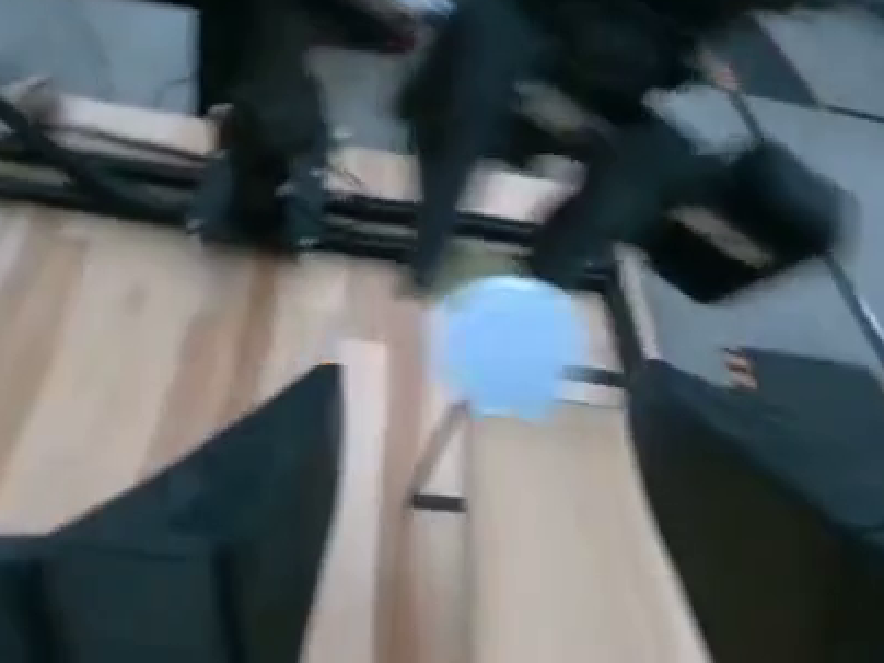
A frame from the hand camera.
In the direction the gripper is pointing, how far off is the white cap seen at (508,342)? 2.8 cm from the fingertips.
